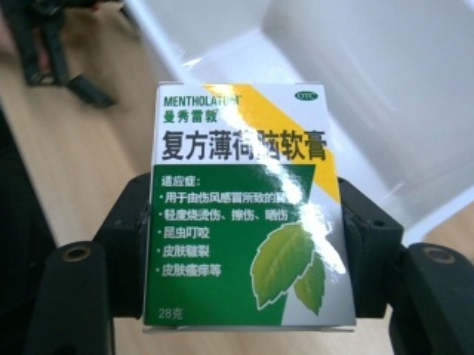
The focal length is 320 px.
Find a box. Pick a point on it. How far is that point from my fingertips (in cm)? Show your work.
Where the fingertips would meet: at (232, 196), depth ≈ 11.2 cm
Box: at (248, 268), depth ≈ 7.6 cm
Ahead = object depth − fingertip depth = 7.6 − 11.2 = -3.6 cm
Right of the fingertips ≈ 0.1 cm
Down from the fingertips ≈ 1.5 cm
Total distance = √(ahead² + right² + down²) = √((-3.6)² + 0.1² + 1.5²) = 3.9 cm
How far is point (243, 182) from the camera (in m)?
0.083
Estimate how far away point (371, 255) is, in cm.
7.2
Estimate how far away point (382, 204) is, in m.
0.277
